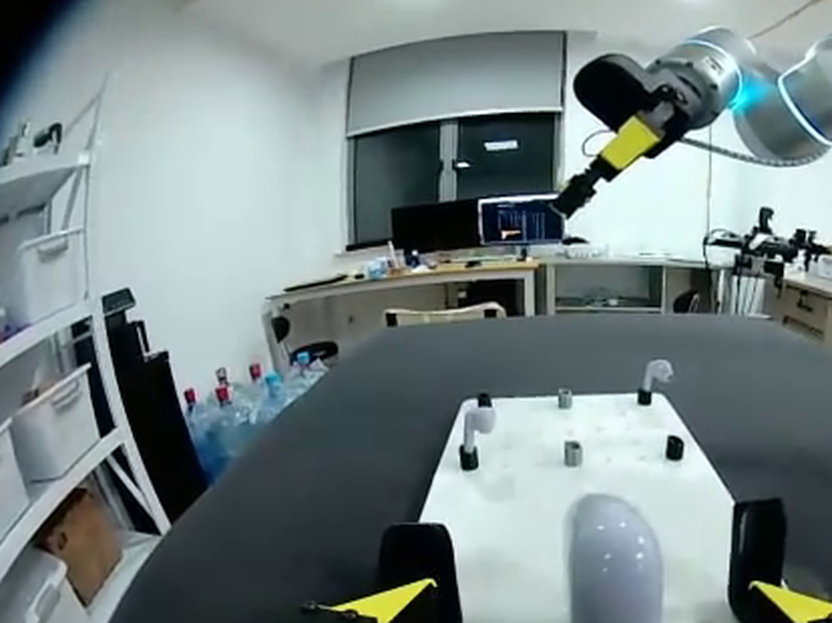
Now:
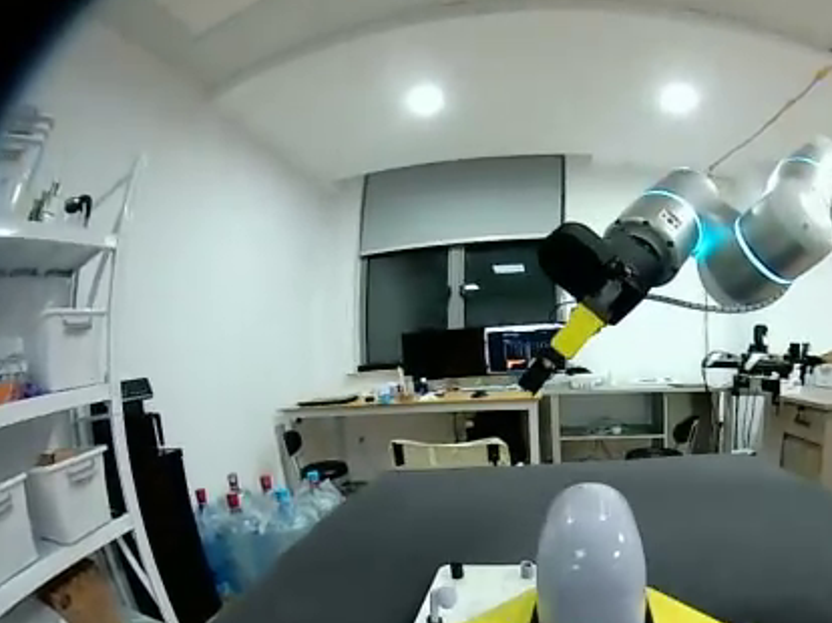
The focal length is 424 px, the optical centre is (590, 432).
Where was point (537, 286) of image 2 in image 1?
[530, 163]
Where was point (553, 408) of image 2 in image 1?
[549, 278]
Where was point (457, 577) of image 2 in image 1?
[486, 407]
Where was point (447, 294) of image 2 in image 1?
[439, 168]
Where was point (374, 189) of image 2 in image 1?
[361, 71]
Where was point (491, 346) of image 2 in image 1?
[485, 217]
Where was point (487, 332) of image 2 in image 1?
[481, 203]
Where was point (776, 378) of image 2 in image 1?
[780, 261]
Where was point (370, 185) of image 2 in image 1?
[357, 67]
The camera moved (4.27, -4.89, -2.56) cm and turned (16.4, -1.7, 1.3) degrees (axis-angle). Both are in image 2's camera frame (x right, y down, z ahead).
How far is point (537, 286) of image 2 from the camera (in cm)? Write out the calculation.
In image 1: (530, 163)
Lens distortion: too large to triangulate
Estimated depth ≈ 286.8 cm
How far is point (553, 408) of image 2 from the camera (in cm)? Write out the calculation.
In image 1: (549, 278)
Lens distortion: too large to triangulate
Estimated depth ≈ 256.3 cm
